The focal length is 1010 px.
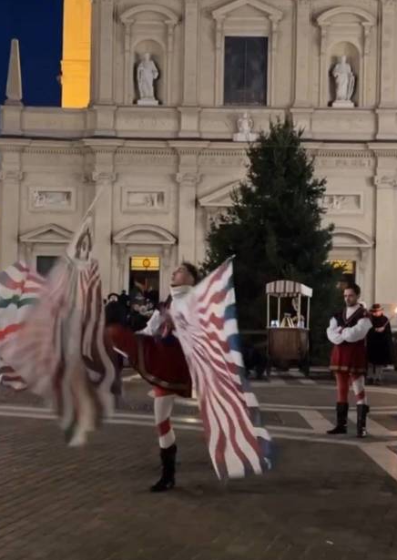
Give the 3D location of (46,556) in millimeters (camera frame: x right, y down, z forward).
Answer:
(-994, 1814, 6604)

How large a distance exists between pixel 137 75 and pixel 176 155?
3908mm

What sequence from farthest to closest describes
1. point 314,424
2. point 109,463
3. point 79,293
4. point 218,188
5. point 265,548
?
point 218,188 > point 314,424 > point 109,463 > point 79,293 > point 265,548

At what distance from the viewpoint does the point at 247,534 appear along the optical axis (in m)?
7.33

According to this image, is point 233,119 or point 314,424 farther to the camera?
point 233,119

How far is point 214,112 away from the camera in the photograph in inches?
1618

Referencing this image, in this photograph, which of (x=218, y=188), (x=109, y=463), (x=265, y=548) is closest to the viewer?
(x=265, y=548)

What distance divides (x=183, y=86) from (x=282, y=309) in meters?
17.5

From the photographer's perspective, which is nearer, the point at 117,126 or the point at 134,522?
the point at 134,522

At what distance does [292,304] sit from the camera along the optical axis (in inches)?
1022

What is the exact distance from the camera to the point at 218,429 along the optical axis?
8.29 meters

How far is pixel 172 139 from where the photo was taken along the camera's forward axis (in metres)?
40.5

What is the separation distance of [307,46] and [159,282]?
11.4 metres

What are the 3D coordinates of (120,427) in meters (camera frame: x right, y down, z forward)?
(-1.04, 1.96, 13.43)

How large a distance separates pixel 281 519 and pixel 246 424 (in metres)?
0.84

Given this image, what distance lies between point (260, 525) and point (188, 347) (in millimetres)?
1813

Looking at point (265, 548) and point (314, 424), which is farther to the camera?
point (314, 424)

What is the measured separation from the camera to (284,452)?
11.5 m

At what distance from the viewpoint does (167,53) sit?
137 ft

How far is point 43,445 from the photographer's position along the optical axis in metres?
11.6

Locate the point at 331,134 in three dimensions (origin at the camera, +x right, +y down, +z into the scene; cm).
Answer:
(543, -593, 4113)

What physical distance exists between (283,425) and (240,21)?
3035 cm

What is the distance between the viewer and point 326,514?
26.5 feet
